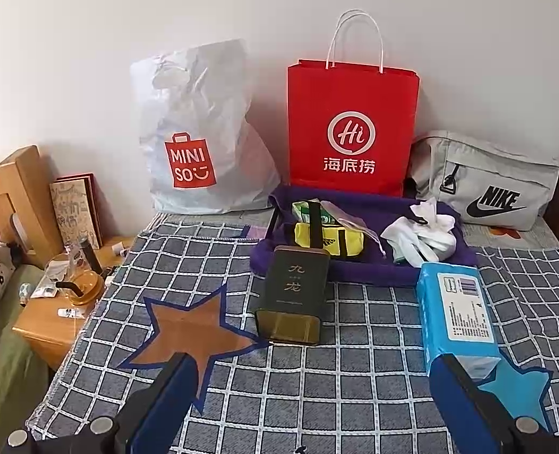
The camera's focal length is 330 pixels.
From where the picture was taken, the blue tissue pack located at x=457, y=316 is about 0.352m away.
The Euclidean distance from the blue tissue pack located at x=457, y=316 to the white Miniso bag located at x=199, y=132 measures 0.465m.
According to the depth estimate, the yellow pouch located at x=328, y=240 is 0.519m from the camera.
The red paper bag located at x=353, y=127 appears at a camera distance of 0.563m.
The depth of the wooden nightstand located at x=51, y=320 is 0.643m.
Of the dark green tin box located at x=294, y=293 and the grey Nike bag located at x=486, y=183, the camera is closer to the dark green tin box.
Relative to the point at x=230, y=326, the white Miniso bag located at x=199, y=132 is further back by 0.087m.
